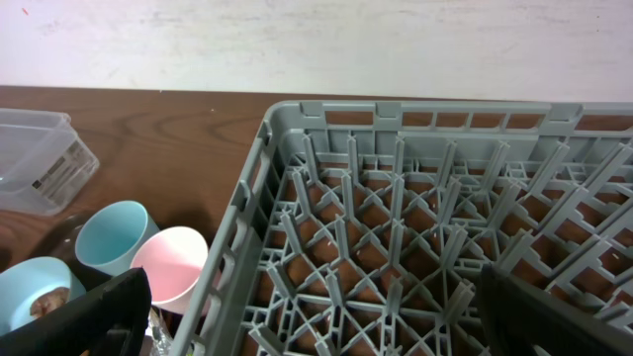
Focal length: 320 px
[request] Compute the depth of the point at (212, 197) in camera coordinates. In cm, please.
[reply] 45.7 cm
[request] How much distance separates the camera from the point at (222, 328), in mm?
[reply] 291 mm
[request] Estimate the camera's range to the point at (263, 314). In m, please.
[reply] 0.334 m
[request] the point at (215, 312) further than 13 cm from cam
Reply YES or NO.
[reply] YES
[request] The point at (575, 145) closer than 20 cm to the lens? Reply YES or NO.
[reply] NO
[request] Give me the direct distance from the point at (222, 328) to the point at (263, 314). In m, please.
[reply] 0.053 m
